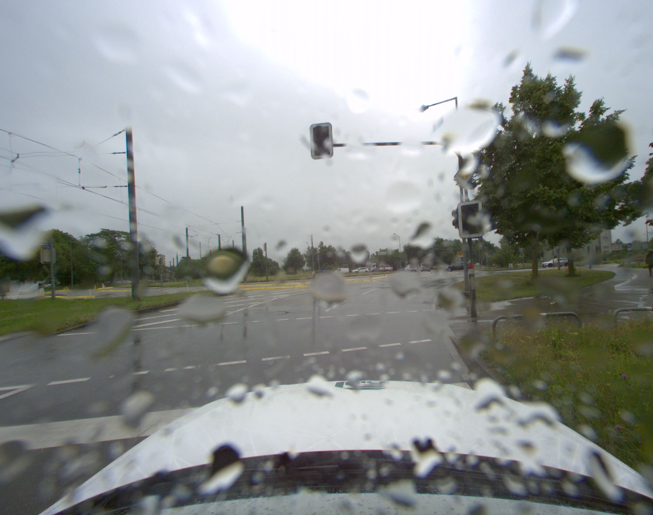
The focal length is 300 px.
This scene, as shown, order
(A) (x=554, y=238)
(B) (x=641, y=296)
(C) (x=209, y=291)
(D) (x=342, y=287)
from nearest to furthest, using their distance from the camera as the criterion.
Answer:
1. (B) (x=641, y=296)
2. (C) (x=209, y=291)
3. (D) (x=342, y=287)
4. (A) (x=554, y=238)

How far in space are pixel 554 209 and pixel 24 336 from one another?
61.9 feet

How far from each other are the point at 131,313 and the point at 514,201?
16.7 m

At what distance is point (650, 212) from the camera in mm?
31466

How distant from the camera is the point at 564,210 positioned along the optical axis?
13612 millimetres

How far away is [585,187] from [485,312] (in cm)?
1131

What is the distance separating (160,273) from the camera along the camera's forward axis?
35110 mm

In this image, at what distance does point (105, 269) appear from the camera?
82208 millimetres

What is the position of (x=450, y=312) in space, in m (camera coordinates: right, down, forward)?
(3.88, 1.68, 9.01)

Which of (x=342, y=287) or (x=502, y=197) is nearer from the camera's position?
(x=502, y=197)

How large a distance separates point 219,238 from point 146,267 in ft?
226

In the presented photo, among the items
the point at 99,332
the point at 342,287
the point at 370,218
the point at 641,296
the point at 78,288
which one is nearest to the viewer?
the point at 99,332

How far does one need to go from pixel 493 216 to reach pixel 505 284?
18.1ft

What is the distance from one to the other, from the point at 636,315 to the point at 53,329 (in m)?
13.1

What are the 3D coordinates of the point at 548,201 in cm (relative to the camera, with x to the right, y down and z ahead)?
(1034, -256, 1319)

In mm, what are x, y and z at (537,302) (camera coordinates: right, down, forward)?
(7073, 1491, 9418)

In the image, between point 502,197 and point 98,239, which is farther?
point 98,239

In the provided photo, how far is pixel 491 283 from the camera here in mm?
18052

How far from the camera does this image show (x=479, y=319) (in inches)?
300

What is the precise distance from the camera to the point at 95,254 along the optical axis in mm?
84150

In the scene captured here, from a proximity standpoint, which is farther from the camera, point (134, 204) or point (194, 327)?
point (134, 204)

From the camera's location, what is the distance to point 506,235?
74.5ft

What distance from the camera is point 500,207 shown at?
53.7ft
